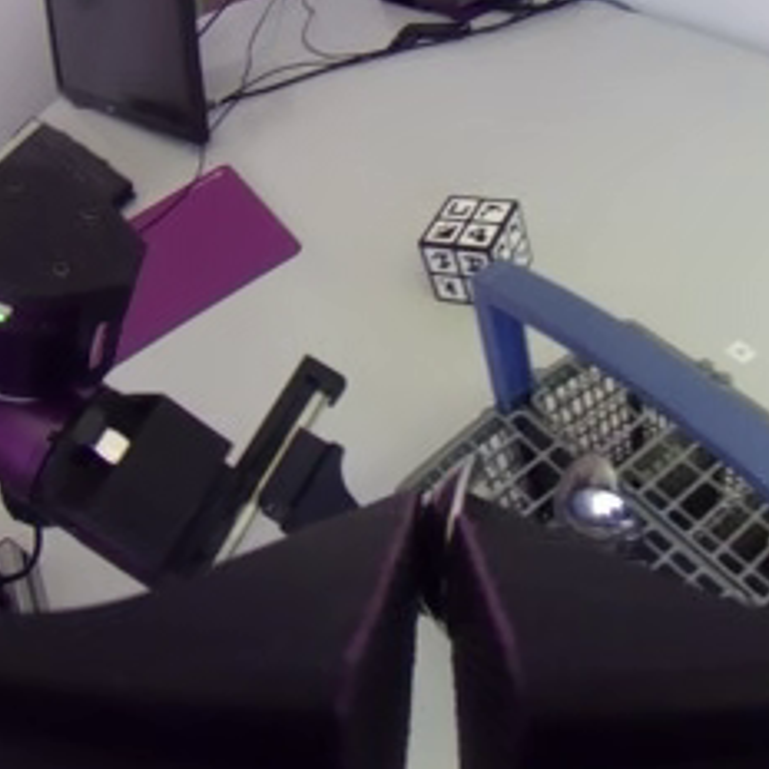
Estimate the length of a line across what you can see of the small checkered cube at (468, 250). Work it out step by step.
True size ≈ 8.3 cm
Edges: (422, 250), (528, 250)
Size in pixels = 528 - 422 = 106 px
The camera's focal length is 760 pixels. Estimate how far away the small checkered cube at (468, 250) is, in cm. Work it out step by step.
Depth = focal length · true size / size in pixels = 760 · 8.3 / 106 = 59.5 cm
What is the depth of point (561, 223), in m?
0.64
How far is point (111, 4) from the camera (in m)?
0.97
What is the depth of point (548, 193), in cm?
66.9
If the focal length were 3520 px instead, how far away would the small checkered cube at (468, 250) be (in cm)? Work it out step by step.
Depth = focal length · true size / size in pixels = 3520 · 8.3 / 106 = 275.6 cm
